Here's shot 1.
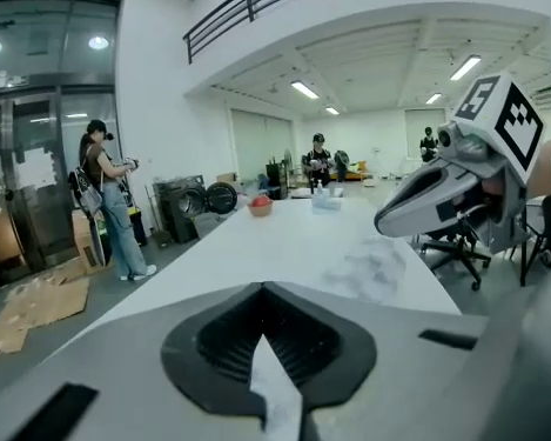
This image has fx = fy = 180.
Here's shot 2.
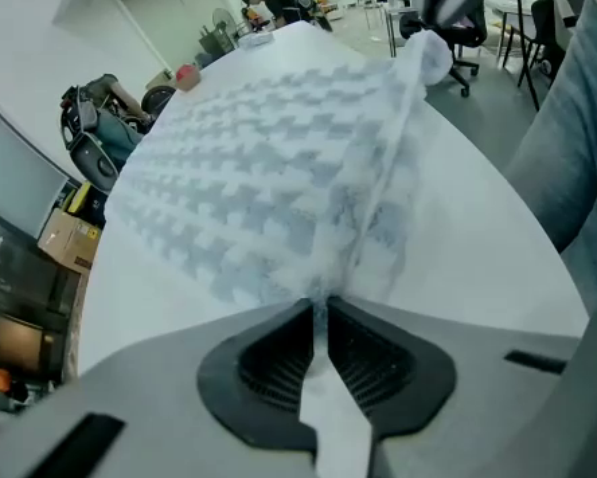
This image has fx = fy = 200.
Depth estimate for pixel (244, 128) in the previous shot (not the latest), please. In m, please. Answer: 4.27 m.
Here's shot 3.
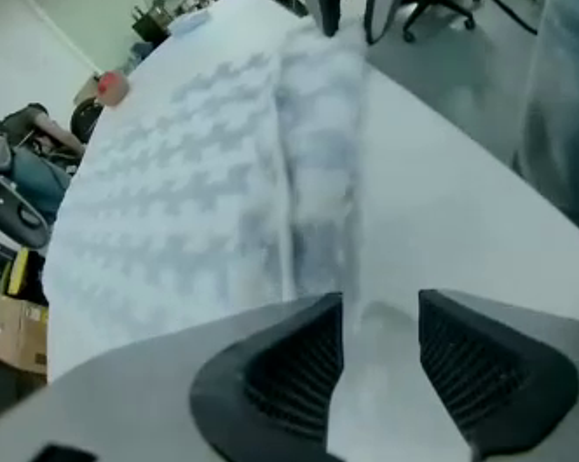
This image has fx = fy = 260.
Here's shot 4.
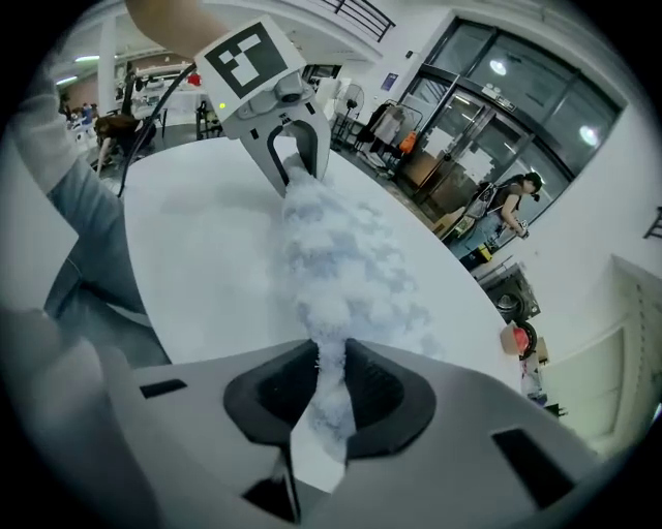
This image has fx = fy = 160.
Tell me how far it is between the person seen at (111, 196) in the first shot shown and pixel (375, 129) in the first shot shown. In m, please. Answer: 7.16 m.
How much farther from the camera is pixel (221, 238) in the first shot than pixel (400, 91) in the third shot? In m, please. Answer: 0.39 m.
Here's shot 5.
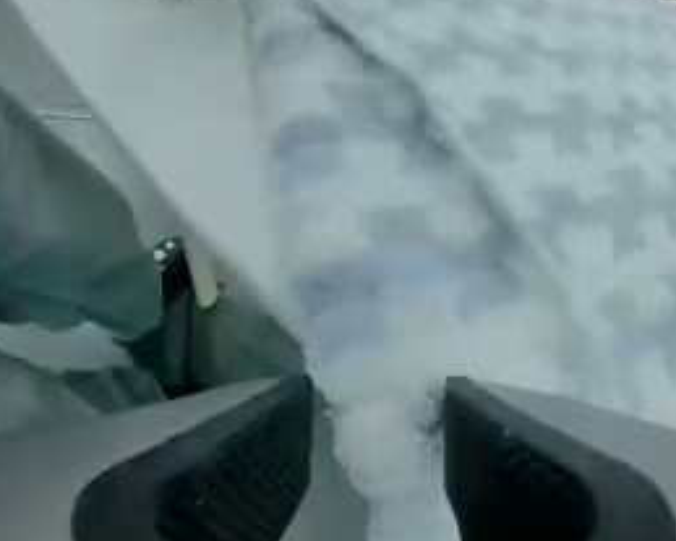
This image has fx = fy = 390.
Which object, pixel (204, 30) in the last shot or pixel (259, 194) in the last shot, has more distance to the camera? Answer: Pixel (204, 30) in the last shot.
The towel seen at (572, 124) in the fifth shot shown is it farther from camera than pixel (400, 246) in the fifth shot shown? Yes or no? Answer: Yes.
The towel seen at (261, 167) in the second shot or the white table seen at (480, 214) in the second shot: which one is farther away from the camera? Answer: The towel.
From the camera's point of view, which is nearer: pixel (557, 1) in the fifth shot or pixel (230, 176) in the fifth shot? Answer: Pixel (230, 176) in the fifth shot.
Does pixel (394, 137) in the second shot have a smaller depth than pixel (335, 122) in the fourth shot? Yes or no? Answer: Yes.
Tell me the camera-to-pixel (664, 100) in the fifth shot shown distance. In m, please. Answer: 0.20 m.
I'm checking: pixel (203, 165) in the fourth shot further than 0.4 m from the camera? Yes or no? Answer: No.
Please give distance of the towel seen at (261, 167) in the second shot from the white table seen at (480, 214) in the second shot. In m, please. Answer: 0.18 m.
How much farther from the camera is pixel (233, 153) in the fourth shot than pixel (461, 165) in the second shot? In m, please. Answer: 0.14 m.
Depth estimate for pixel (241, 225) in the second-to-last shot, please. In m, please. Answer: 0.17 m.
